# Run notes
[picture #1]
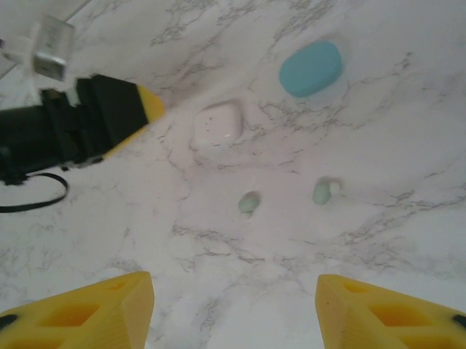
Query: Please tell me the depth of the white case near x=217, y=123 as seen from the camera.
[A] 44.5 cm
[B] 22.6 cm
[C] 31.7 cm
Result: C
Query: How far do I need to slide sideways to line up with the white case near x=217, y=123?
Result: 1.9 cm left
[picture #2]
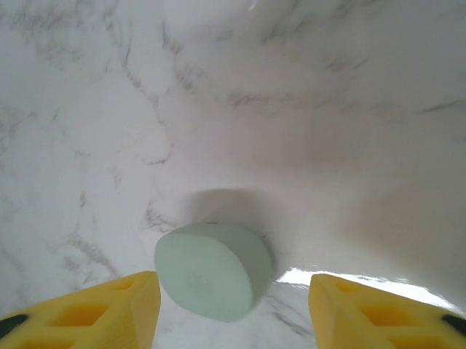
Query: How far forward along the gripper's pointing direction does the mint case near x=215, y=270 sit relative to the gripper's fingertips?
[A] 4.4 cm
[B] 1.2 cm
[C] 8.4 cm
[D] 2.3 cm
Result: D
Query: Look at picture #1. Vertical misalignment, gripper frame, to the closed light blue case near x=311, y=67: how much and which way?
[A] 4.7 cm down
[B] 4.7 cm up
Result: B
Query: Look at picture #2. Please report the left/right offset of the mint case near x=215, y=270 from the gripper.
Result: 0.8 cm left
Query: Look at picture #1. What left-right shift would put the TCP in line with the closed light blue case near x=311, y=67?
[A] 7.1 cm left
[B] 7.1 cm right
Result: B
